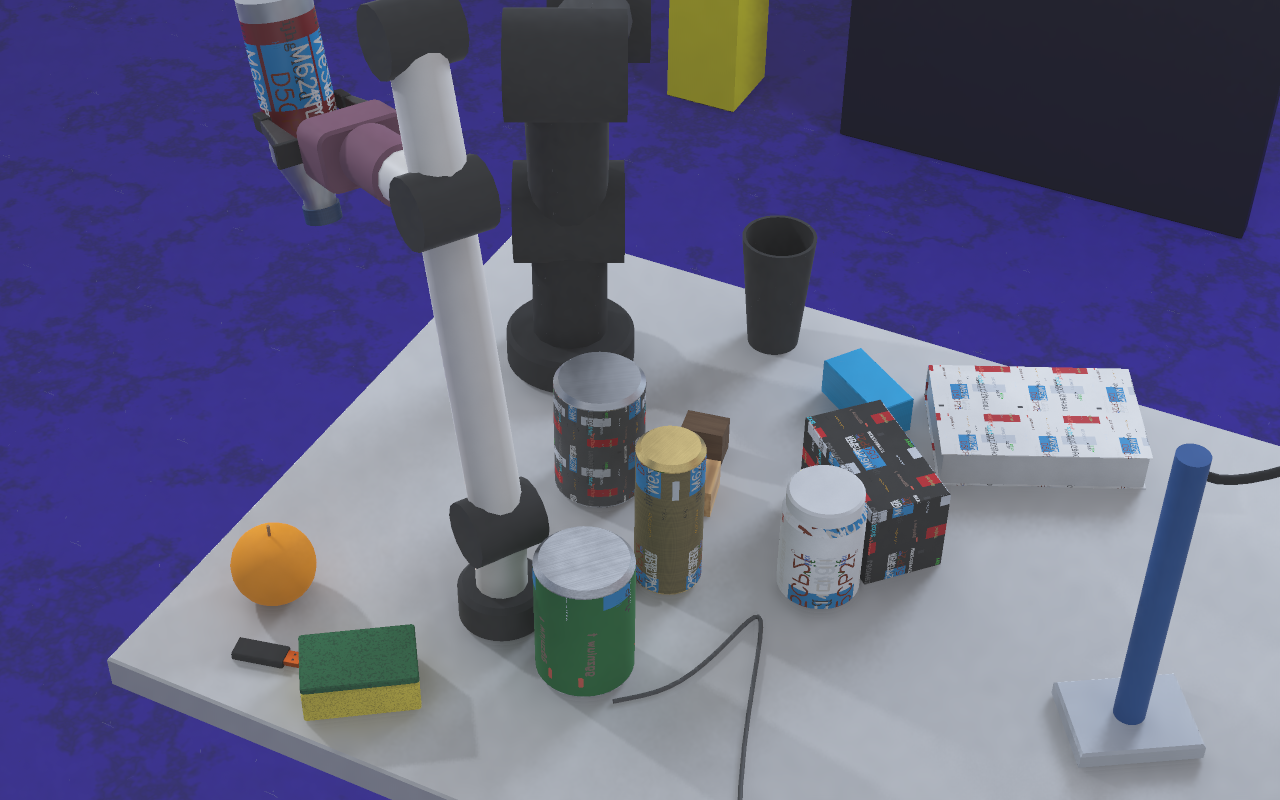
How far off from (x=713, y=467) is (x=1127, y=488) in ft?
1.132

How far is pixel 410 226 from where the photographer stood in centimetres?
129.7

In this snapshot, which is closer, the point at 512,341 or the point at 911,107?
the point at 512,341

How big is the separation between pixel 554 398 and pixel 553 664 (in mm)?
235

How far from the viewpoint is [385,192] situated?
135.0 cm

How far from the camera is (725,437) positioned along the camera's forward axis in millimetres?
1655

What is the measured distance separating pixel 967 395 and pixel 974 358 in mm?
103

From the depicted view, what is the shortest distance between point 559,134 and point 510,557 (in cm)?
32.6

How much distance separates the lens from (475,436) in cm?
141.0

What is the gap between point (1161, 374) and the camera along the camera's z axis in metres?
2.951

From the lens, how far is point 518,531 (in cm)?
144.5

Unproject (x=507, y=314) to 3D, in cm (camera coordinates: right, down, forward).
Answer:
(-12.1, -7.8, 181.8)

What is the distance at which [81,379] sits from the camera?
9.549 feet

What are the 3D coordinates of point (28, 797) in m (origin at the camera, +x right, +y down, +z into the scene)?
(-0.713, 0.463, 2.313)

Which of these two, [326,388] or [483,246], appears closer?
[326,388]

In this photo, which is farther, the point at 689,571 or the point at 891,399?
the point at 891,399

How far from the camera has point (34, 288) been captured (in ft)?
10.111

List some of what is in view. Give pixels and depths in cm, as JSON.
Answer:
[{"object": "block", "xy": [710, 432], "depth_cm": 164.4}, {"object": "can", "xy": [669, 509], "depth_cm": 147.9}]
